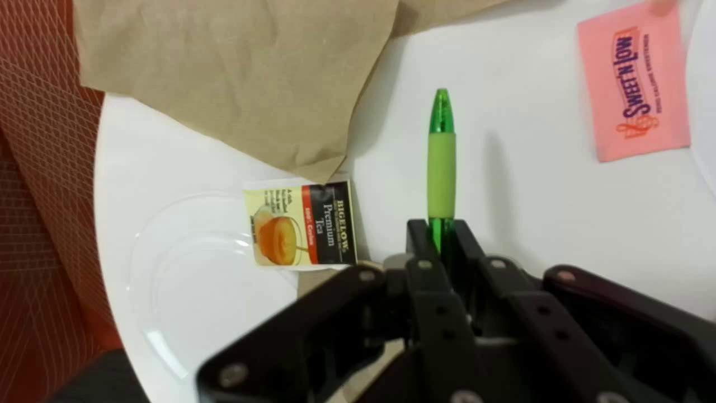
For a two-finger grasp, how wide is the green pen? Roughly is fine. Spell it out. one centimetre
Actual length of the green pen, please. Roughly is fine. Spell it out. six centimetres
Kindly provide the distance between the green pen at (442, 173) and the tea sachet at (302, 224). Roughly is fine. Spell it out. ten centimetres
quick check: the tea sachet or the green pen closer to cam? the green pen
